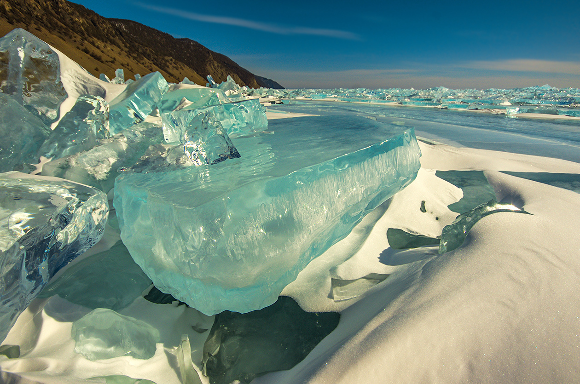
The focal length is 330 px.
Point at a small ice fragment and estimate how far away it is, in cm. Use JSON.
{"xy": [468, 221], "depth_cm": 168.8}
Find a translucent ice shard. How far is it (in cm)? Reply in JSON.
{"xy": [260, 208], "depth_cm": 144.1}
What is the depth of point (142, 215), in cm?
148.3
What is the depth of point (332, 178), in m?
1.72
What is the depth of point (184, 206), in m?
1.32
